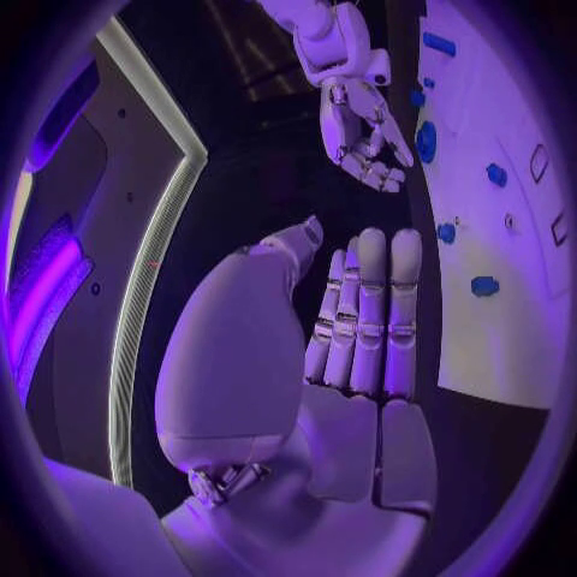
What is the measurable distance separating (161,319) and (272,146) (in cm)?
134.1

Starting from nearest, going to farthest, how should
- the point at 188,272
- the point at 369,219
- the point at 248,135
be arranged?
1. the point at 369,219
2. the point at 188,272
3. the point at 248,135

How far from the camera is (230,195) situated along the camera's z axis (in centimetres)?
105.2

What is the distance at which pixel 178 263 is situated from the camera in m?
1.018

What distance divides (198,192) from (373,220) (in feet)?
4.580

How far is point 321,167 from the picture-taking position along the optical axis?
870 millimetres

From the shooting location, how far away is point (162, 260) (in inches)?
42.67

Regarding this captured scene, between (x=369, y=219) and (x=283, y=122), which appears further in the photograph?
(x=283, y=122)

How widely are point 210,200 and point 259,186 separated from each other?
17.42 inches

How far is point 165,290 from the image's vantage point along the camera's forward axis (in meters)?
0.995

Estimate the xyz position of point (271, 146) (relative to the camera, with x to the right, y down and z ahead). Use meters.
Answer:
(-0.162, -0.912, 1.092)

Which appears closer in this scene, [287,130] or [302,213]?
[302,213]

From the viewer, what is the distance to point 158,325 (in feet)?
3.061

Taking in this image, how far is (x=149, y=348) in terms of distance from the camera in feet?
2.985

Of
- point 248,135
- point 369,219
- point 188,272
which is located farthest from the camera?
point 248,135

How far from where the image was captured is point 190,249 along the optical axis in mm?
1017

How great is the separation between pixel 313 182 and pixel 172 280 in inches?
43.18

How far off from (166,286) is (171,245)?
0.309m

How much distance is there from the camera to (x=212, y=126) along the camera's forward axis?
1221mm

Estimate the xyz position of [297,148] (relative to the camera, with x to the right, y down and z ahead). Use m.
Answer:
(0.043, -0.803, 0.988)

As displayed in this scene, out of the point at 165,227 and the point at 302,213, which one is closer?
the point at 302,213

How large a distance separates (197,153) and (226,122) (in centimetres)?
38.3

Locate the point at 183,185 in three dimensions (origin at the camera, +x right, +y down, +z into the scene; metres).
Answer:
(-0.993, -0.762, 1.175)
